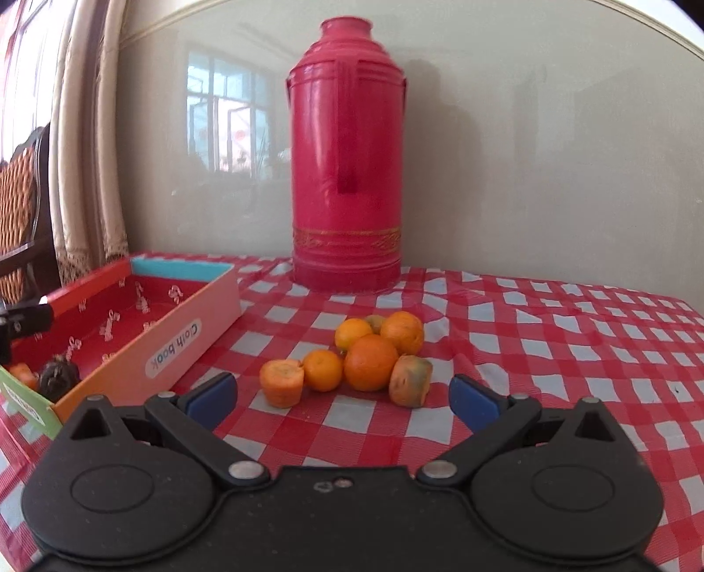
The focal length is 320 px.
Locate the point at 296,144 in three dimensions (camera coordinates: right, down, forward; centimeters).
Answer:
(-5.9, -19.1, 37.4)

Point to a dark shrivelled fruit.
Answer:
(60,379)

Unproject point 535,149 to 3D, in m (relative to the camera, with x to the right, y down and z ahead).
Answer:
(0.299, -0.232, 0.411)

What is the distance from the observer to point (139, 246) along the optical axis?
67.3cm

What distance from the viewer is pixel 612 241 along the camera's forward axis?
1.367 ft

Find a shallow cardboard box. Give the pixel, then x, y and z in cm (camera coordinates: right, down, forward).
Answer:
[189, 348], at (-13.1, 4.2, 25.5)

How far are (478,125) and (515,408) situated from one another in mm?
482

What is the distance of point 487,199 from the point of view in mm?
463

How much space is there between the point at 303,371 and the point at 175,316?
0.360 ft

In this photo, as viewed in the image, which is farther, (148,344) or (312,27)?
(312,27)

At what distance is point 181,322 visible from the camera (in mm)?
241

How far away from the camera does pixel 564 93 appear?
35.6 cm

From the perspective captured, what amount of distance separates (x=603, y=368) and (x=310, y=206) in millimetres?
372

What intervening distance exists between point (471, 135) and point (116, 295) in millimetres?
545

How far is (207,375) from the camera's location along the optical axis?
253 mm

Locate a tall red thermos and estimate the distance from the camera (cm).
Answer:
(348, 176), 33.8 cm

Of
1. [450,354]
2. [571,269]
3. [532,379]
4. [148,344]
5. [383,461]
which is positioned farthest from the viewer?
[571,269]

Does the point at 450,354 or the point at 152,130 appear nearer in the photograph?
the point at 450,354

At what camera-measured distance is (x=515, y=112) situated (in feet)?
1.306

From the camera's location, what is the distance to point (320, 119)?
13.03 inches
